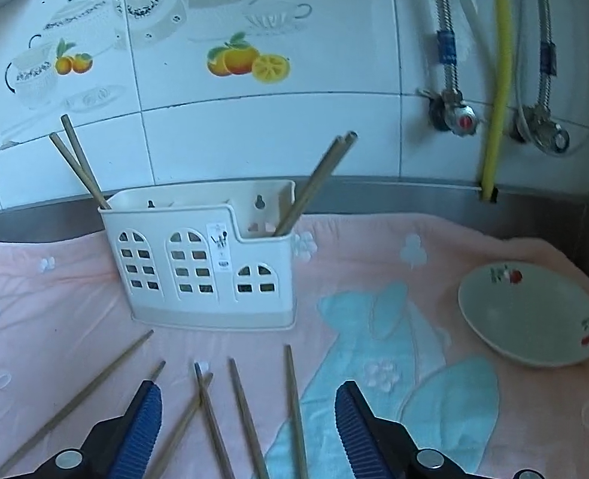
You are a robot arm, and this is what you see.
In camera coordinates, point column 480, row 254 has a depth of 0.430 m.
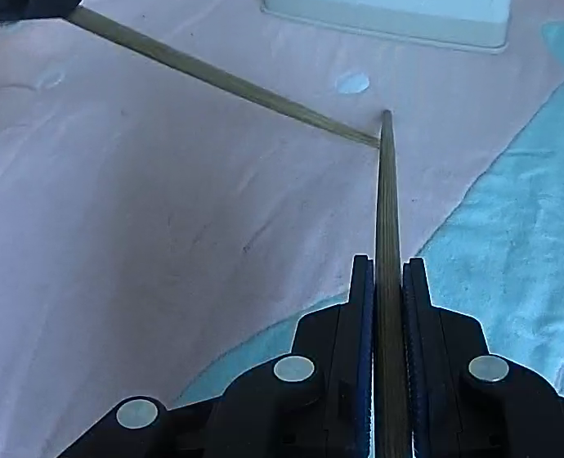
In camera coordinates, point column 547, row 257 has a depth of 0.203 m.
